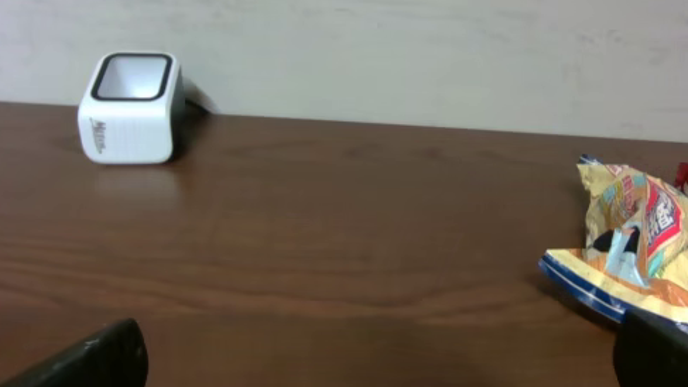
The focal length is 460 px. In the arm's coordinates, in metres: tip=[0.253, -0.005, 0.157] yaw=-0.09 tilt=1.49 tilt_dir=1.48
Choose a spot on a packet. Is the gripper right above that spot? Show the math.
Packet: pixel (639, 264)
Going straight down, the gripper lands: below the picture
Offset right in the picture ≈ 0.192 m
Offset up in the picture ≈ 0.190 m
Picture right, in the arm's axes = (cos(yaw), sin(yaw)) = (cos(-0.09), sin(-0.09)) = (0.996, -0.090)
Picture up, in the arm's axes = (-sin(yaw), cos(yaw)) = (0.090, 0.996)
Move = offset right × picture right + offset up × picture up = 0.192 × (0.996, -0.090) + 0.190 × (0.090, 0.996) = (0.208, 0.172) m
Target = tip + move = (0.253, -0.005) + (0.208, 0.172) = (0.461, 0.167) m
Length of the move = √(0.208² + 0.172²) = 0.270 m
Lined up (within 0.02 m)? 0.270 ≥ 0.02, so no
